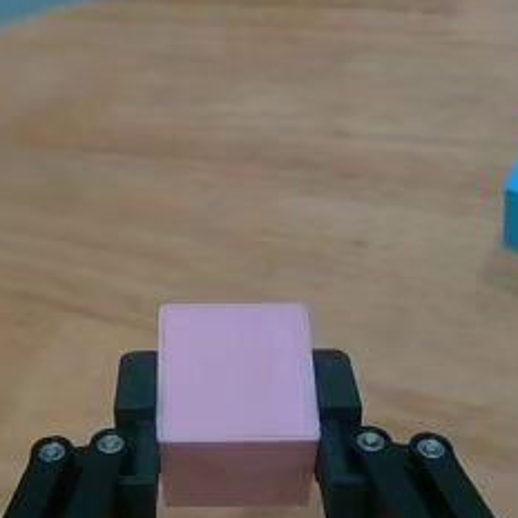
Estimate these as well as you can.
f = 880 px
Can you tell whether the pink block is broader than 4 centimetres? Answer: No.
